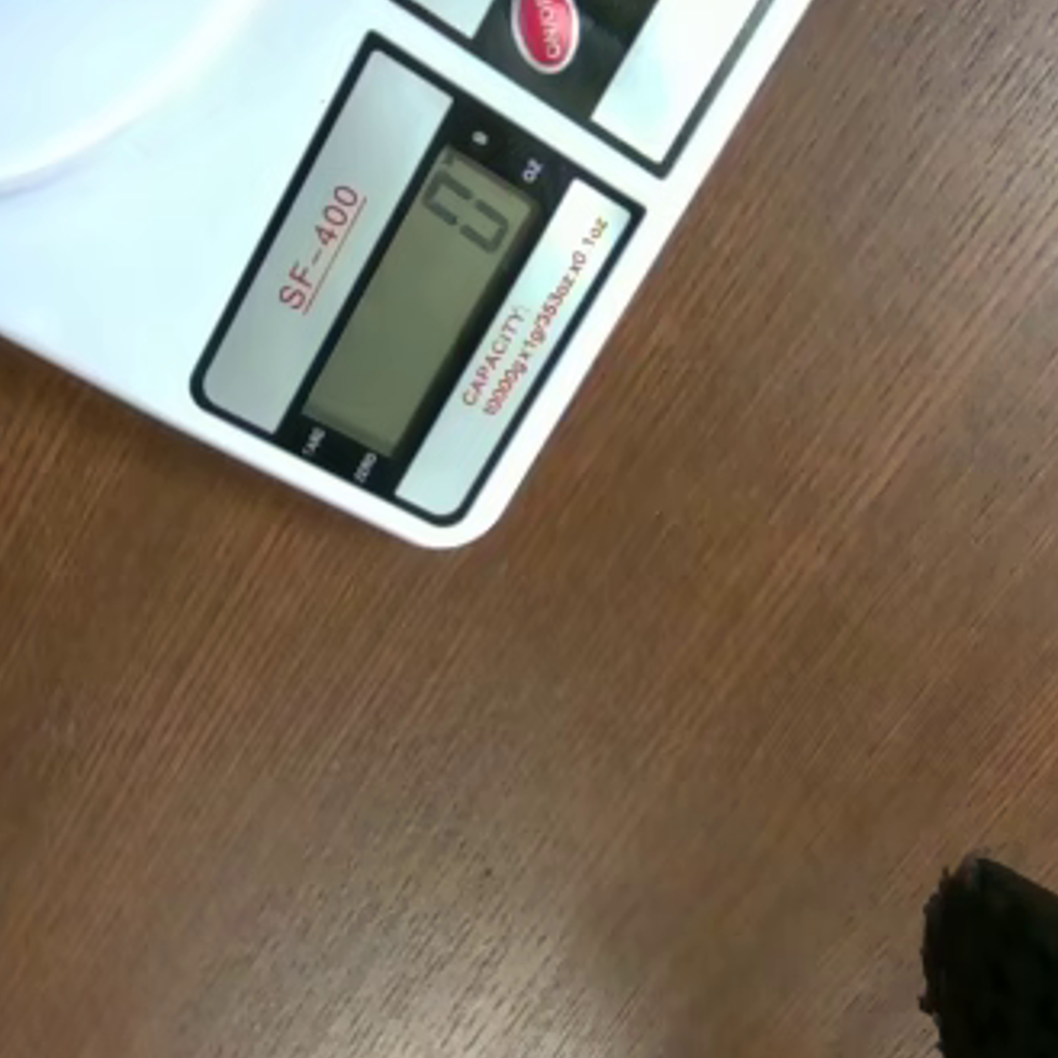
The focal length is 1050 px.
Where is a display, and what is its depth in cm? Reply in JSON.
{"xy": [467, 217], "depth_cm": 18.0}
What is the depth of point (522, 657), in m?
0.224
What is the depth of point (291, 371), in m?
0.183
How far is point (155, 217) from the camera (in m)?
0.171
